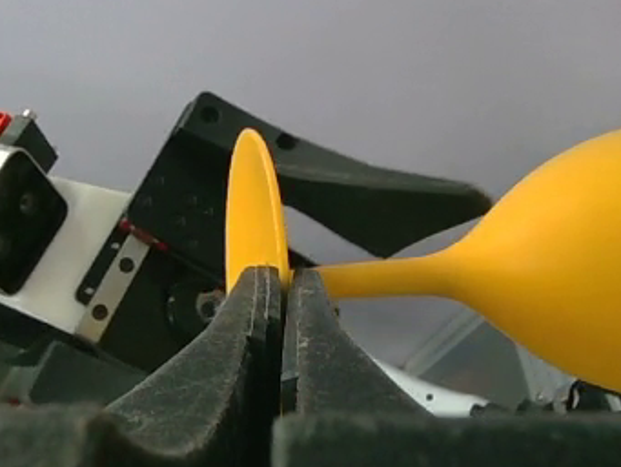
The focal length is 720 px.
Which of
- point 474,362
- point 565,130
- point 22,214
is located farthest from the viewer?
point 474,362

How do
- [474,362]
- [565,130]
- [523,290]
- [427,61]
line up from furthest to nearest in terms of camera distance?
[474,362]
[565,130]
[427,61]
[523,290]

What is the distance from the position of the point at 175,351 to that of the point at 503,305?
0.155 meters

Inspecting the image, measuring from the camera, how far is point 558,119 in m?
0.698

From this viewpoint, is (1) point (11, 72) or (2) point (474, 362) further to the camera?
(2) point (474, 362)

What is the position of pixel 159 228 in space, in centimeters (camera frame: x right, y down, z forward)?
(-5.7, -0.2, 26.9)

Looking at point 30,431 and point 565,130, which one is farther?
point 565,130

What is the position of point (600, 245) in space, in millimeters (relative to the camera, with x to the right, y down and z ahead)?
(58, 2, 144)

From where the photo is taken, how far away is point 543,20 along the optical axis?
62.9 centimetres

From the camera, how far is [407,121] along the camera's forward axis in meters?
0.702

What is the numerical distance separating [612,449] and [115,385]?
232 millimetres

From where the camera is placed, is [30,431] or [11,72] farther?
[11,72]

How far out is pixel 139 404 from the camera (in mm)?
79

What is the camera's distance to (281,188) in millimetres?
276

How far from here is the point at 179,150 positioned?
10.92 inches

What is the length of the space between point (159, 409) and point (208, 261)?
197mm

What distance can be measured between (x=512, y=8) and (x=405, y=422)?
2.127 ft

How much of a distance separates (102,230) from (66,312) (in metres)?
0.033

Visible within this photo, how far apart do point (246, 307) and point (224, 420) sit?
1.70 inches

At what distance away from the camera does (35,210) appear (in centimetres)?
25.8

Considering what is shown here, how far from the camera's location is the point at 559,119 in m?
0.698

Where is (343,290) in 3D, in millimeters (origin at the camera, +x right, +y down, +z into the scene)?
(7, 12, 154)

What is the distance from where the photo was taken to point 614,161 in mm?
151
